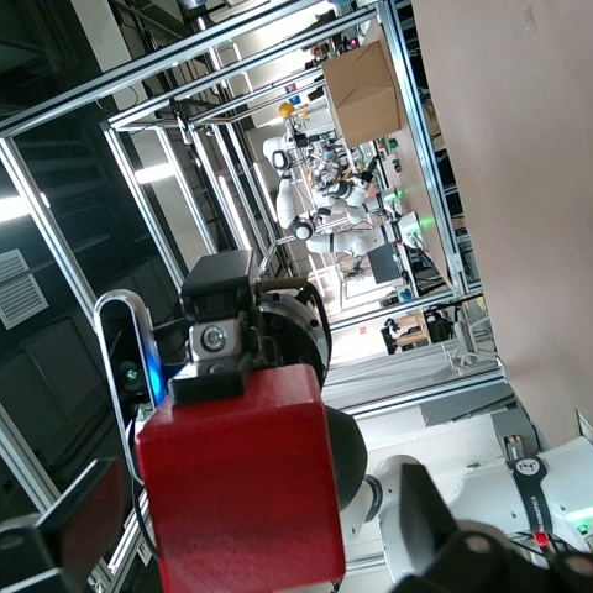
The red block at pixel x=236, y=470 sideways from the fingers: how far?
Left: 0.9 cm.
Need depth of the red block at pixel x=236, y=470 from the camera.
Roughly 15.9 cm.
